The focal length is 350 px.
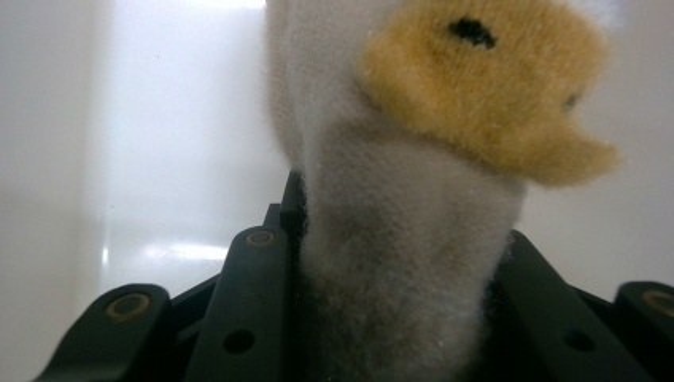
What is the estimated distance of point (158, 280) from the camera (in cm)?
16.2

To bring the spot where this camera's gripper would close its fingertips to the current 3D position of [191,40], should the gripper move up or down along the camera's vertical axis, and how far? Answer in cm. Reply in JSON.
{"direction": "up", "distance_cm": 6.3}

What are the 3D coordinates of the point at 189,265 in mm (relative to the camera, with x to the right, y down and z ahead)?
(-70, 35, 164)

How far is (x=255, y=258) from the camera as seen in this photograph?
0.234 ft

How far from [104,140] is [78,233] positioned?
0.139 ft

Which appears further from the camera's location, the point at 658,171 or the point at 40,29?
the point at 658,171

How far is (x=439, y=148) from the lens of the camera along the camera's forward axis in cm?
5.8

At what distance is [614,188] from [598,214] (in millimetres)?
17

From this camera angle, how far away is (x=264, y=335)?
0.172 feet

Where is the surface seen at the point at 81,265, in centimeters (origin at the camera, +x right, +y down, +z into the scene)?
(-11.5, 3.3, 15.4)

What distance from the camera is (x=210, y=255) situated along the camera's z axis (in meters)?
0.17

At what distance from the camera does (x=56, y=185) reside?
0.477 ft

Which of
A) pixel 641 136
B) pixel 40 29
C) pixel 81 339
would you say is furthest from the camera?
pixel 641 136

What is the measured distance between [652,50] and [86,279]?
0.31 meters

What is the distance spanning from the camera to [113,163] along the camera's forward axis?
0.15 meters

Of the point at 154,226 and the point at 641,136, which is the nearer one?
the point at 154,226

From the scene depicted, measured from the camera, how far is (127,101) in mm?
152

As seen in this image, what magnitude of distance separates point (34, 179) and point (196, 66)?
8.1 centimetres

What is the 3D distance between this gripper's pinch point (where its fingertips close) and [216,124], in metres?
0.08

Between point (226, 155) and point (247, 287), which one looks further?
point (226, 155)

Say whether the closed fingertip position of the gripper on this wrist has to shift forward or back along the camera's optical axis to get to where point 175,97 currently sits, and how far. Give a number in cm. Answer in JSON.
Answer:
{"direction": "forward", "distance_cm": 4.7}

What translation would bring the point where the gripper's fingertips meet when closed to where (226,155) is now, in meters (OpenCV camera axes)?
(-0.057, -0.012, 0.054)

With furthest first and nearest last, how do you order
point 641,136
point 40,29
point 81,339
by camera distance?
point 641,136, point 40,29, point 81,339

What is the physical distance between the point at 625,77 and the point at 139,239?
0.27 metres

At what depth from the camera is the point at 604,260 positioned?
0.20 m

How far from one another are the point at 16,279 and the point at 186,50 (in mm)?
120

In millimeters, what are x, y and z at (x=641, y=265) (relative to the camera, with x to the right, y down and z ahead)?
(186, 45, 210)
